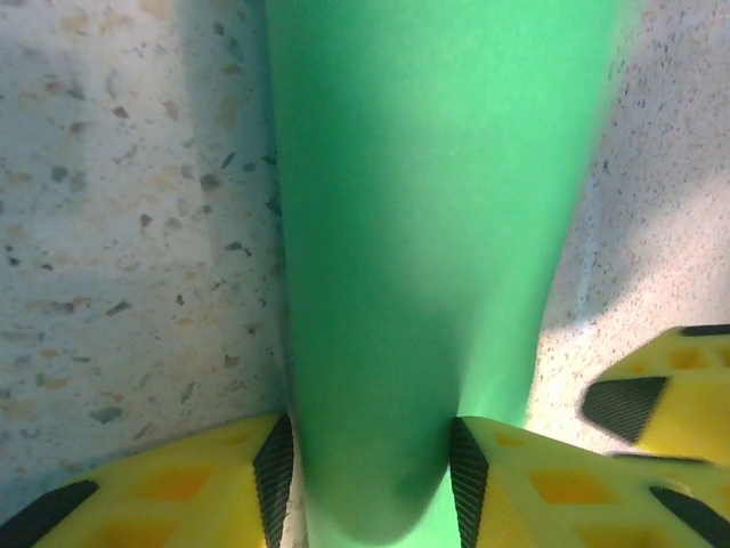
real distance the point at (379, 352) to the point at (586, 325)	13.5 centimetres
real distance the point at (665, 464) to the point at (334, 526)	8.2 centimetres
real distance the point at (264, 348) to the point at (170, 54)	5.3 centimetres
